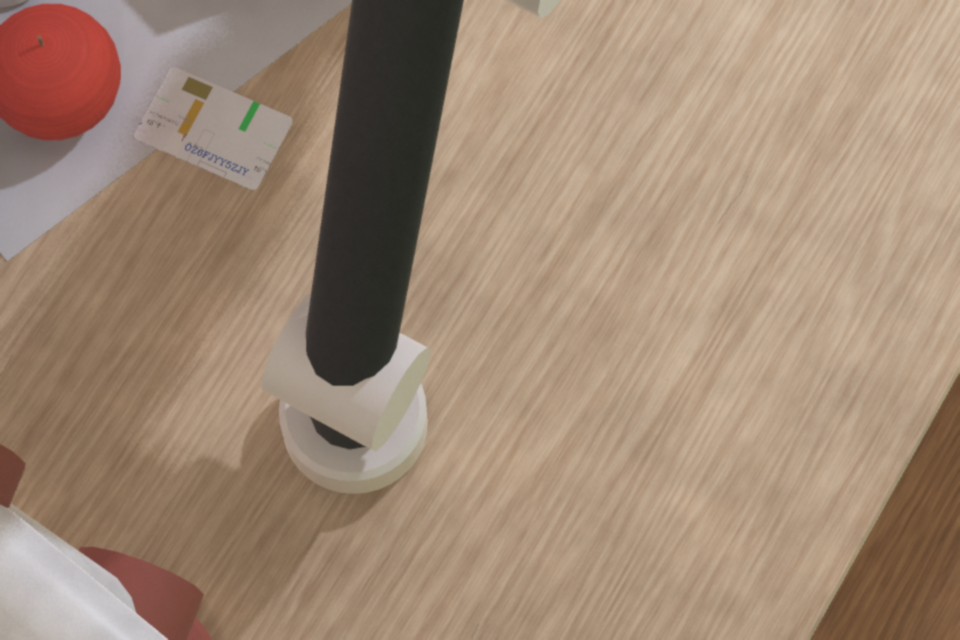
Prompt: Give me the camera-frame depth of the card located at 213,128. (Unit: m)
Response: About 1.68 m

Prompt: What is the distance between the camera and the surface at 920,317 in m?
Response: About 1.64 m

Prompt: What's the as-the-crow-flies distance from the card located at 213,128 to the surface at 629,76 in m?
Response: About 0.26 m

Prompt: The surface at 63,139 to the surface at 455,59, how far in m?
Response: About 0.25 m

